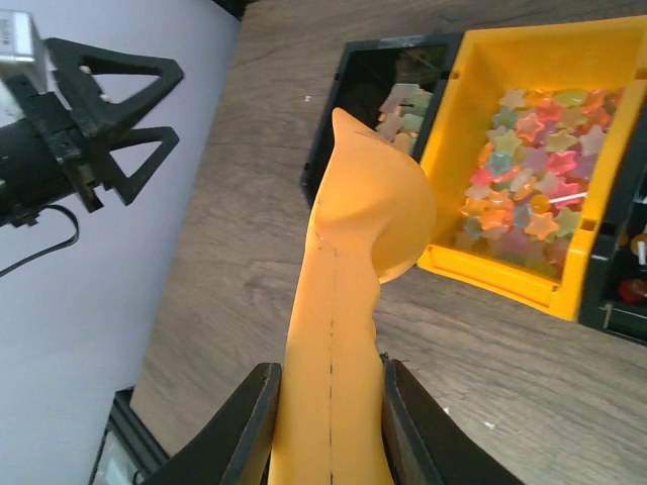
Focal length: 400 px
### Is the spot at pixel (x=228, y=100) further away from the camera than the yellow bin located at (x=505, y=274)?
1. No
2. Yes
2

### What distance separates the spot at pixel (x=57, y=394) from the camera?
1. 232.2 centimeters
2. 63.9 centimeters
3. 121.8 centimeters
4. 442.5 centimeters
2

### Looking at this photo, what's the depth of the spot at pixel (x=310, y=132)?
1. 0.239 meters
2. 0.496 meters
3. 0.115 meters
2

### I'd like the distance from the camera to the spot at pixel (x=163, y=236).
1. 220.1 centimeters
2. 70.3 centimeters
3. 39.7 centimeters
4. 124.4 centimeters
2

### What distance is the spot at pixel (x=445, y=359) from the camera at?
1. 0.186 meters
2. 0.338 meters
2

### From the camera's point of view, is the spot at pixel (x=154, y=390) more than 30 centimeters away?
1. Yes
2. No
1

